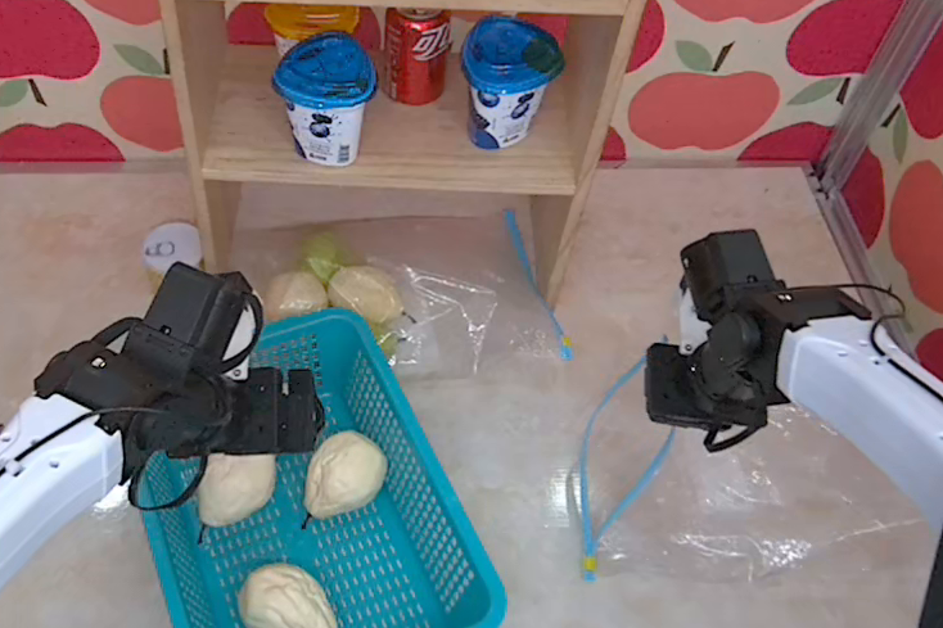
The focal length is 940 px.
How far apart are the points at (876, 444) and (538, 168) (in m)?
0.446
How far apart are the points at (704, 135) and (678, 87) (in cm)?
10.3
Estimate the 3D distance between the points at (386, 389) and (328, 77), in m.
0.304
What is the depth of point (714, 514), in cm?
93.7
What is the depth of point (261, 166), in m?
0.943
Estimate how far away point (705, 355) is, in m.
0.766
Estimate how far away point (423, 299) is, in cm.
99.9
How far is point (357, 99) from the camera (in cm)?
85.6
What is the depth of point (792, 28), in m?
1.117
